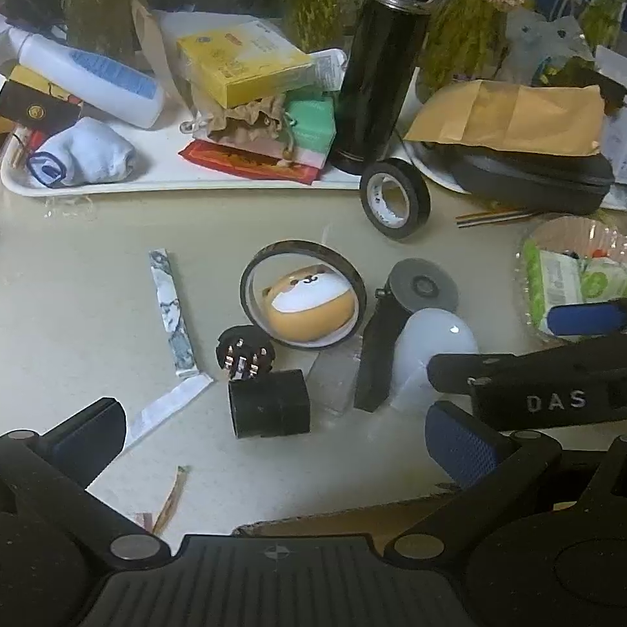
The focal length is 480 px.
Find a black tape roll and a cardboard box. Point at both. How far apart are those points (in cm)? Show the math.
Black tape roll: pixel (382, 175), depth: about 41.3 cm
Cardboard box: pixel (246, 61), depth: about 41.0 cm
Difference across the image: about 16.5 cm
Depth difference = 41.3 - 41.0 = 0.3 cm
Straight-line distance = sqrt(difference across the image^2 + depth difference^2) = sqrt(16.5^2 + 0.3^2) = 16.5 cm
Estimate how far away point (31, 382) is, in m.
0.308
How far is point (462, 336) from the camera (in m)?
0.304
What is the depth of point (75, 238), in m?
0.395
